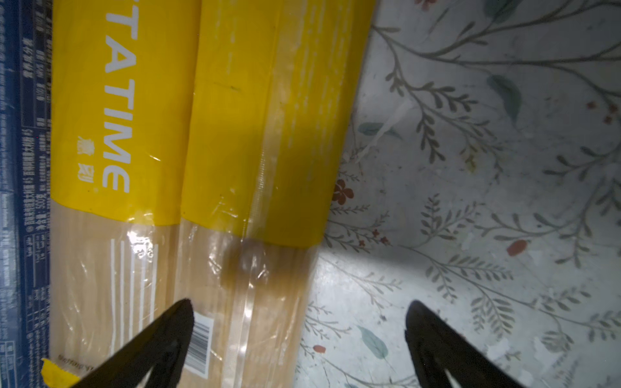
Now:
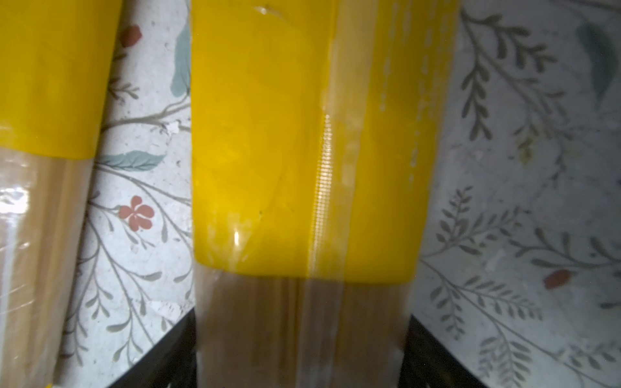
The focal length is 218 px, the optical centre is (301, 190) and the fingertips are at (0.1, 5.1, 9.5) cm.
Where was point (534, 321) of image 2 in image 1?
[507, 281]
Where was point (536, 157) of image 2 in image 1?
[479, 166]
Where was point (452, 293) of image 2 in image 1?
[441, 270]
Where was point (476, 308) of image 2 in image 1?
[462, 278]
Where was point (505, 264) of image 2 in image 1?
[475, 243]
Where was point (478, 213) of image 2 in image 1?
[447, 210]
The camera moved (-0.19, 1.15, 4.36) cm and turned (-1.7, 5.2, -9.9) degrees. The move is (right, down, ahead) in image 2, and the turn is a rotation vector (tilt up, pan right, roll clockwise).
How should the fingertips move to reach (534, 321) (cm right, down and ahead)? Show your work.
In image 1: (507, 281)
Lens distortion: small
Corrected for the turn = (507, 281) rotated by (1.7, -5.2, 9.9) degrees = (454, 297)
Shift in x = 454 - 534 = -80 px
Pixels from centre = 454 - 301 = 153 px
Depth = (focal length · move right - pixels from centre · move ahead) / shift = (218 · (-0.19) - 153 · 4.36) / (-80) = (-41.42 - 667.08) / (-80) = -708.5 / (-80) = 8.9 cm
Right of the camera ≈ 9.6 cm
Down from the camera ≈ 5.0 cm
From the fingertips = (right, down, depth) - fingertips = (9.6, 5.0, 8.9) - (0.1, 5.1, 9.5) = (9.5, -0.1, -0.6) cm
Would closing now pinch that exact spot? no
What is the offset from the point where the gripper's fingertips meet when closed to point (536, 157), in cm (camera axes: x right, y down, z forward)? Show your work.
In image 1: (479, 166)
Lens distortion: small
Corrected for the turn = (479, 166) rotated by (1.7, -5.2, 9.9) degrees = (450, 189)
Shift in x = 450 - 536 = -86 px
Pixels from centre = 450 - 301 = 149 px
Depth = (focal length · move right - pixels from centre · move ahead) / shift = (218 · (-0.19) - 149 · 4.36) / (-86) = (-41.42 - 649.64) / (-86) = -691.06 / (-86) = 8.0 cm
Right of the camera = (x - centre x) · depth / focal length = (536 - 301) · 8.0 / 218 = 8.6 cm
Down from the camera = (y - centre y) · depth / focal length = (157 - 190) · 8.0 / 218 = -1.2 cm
From the fingertips = (right, down, depth) - fingertips = (8.6, -1.2, 8.0) - (0.1, 5.1, 9.5) = (8.5, -6.3, -1.5) cm
Would closing now pinch that exact spot? no
